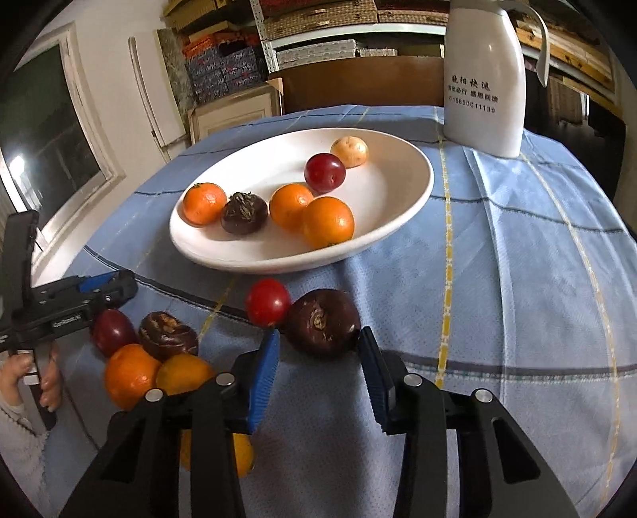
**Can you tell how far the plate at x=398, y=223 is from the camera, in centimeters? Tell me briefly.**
Seen from the camera, the plate at x=398, y=223 lies at a depth of 14.2cm.

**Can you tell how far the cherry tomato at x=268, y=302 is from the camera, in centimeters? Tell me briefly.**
Seen from the camera, the cherry tomato at x=268, y=302 lies at a depth of 13.7cm.

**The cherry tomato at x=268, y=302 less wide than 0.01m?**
Nope.

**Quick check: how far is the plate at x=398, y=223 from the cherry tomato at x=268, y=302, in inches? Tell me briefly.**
A string stretched from the plate at x=398, y=223 to the cherry tomato at x=268, y=302 would measure 3.5in.

